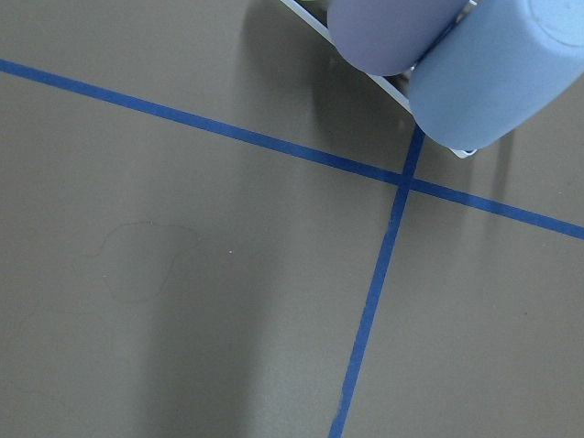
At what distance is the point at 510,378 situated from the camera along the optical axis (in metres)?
0.355

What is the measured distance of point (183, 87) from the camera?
1.172ft

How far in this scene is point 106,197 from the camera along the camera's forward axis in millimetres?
355

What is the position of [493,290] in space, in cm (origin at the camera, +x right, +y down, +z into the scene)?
(17.0, 6.1, 35.7)

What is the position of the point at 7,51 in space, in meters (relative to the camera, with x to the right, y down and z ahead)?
(-0.241, -0.142, 0.356)

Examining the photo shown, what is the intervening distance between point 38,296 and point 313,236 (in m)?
0.234

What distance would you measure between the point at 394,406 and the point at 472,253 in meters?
0.144

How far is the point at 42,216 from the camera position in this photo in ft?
1.160

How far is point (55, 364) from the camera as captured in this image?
1.153 feet

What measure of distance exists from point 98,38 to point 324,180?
0.742 feet

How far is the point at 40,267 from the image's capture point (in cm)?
35.3

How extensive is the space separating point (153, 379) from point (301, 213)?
0.186 meters

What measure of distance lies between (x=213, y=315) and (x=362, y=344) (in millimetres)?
127

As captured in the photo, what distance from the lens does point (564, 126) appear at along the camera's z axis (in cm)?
36.1

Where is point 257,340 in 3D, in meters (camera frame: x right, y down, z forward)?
(-0.029, 0.102, 0.354)

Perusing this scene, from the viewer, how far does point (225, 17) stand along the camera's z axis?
0.359 m

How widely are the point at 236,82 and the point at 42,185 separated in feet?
0.606

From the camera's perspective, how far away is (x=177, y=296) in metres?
0.354
